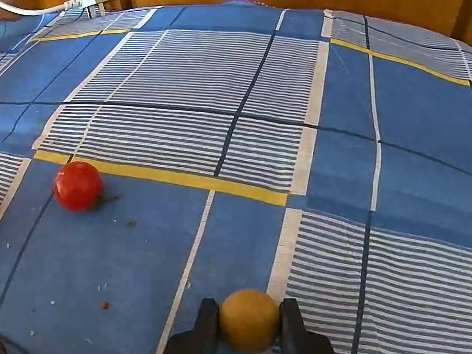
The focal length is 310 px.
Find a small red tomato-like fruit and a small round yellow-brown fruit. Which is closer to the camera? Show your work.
Small red tomato-like fruit: pixel (76, 185), depth: about 13.7 cm
Small round yellow-brown fruit: pixel (249, 319), depth: about 10.8 cm
Compare the depths: 10.8 < 13.7
Closer to the camera: small round yellow-brown fruit
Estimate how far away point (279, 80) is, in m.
0.188
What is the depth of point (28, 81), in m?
0.212
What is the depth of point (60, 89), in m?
0.201
